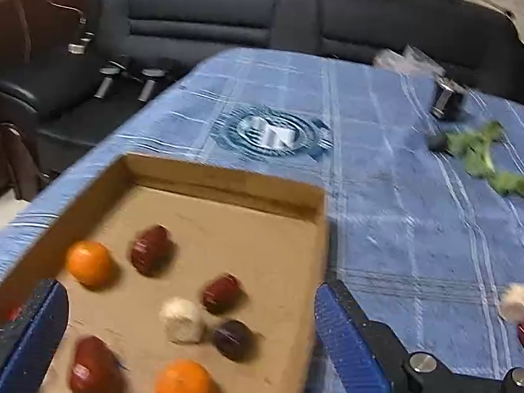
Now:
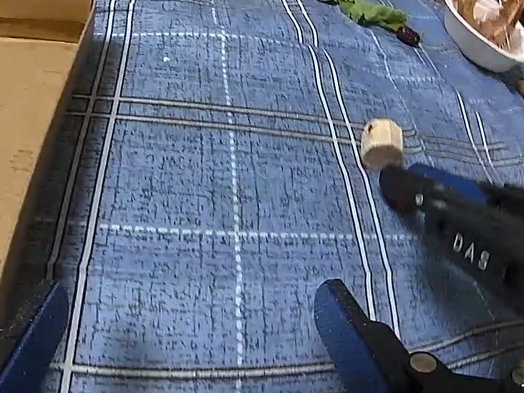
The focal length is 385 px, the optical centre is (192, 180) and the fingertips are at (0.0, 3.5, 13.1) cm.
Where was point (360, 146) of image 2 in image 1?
[501, 305]
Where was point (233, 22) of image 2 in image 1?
[414, 206]
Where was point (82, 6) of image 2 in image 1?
[315, 197]
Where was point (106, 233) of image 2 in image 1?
[337, 366]
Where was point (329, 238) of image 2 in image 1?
[477, 372]
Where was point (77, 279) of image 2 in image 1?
out of view
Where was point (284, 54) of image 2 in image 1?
[452, 234]
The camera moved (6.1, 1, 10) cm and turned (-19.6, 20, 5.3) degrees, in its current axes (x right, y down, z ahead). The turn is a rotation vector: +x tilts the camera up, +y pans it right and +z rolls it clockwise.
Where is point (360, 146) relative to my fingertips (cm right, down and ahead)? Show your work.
In image 1: (501, 305)
Lens distortion: too large to triangulate
Depth: about 24.3 cm
Right of the camera: about 11.4 cm
Down from the camera: about -2.3 cm
Offset = (right, down, depth) - fingertips = (11.4, -2.3, 24.3) - (0.0, 3.5, 13.1) = (11.4, -5.8, 11.2) cm
If I closed now, would that point be between the fingertips? no
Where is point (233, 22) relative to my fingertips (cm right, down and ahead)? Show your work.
In image 1: (414, 206)
Lens distortion: too large to triangulate
Depth: about 30.1 cm
Right of the camera: about 3.5 cm
Down from the camera: about -13.2 cm
Offset = (right, down, depth) - fingertips = (3.5, -13.2, 30.1) - (0.0, 3.5, 13.1) = (3.5, -16.7, 17.0) cm
If I closed now, would that point be between the fingertips? no
